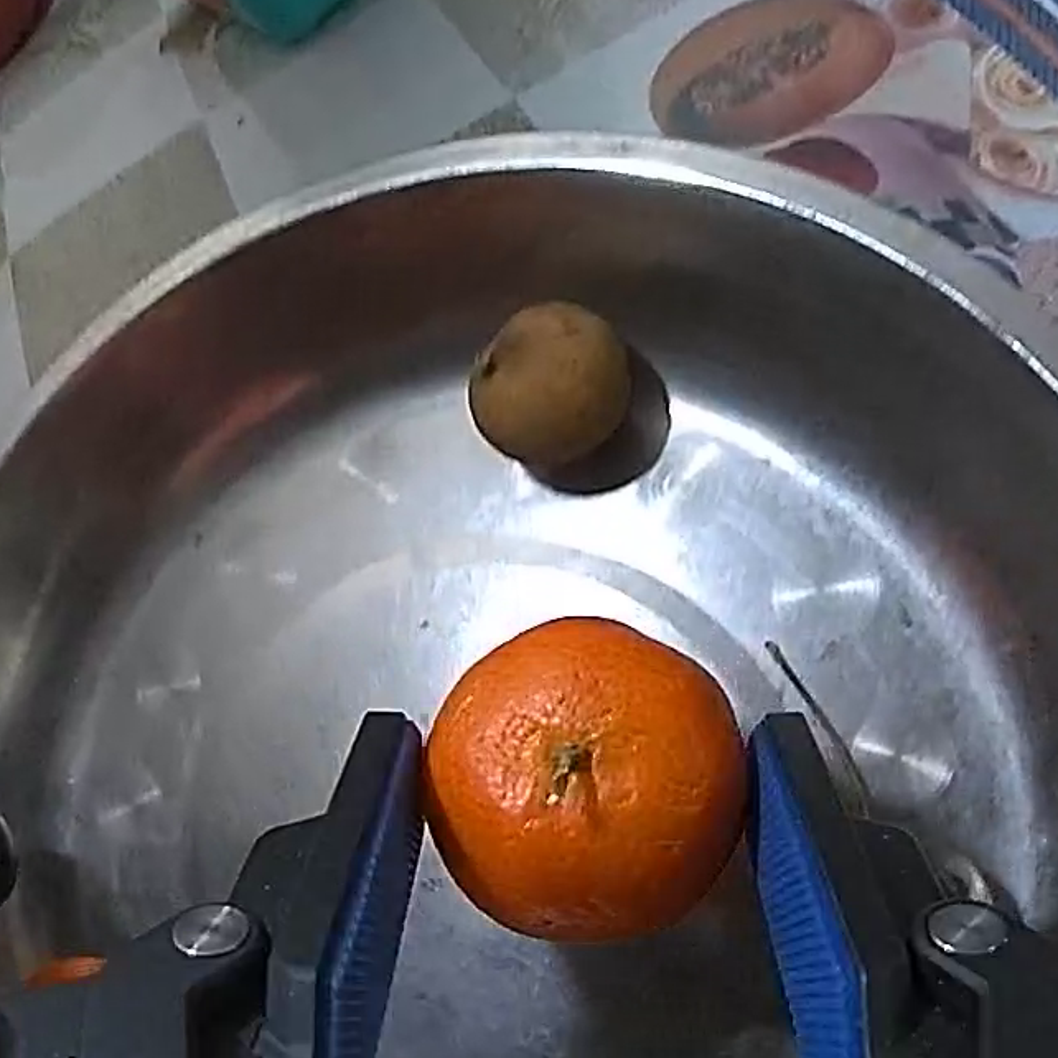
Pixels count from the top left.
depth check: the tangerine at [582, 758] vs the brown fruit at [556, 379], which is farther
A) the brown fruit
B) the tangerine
A
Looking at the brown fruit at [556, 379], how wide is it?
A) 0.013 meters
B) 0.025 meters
B
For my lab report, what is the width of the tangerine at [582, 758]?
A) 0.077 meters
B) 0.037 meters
B
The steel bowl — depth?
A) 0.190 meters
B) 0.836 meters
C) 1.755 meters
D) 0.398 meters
A
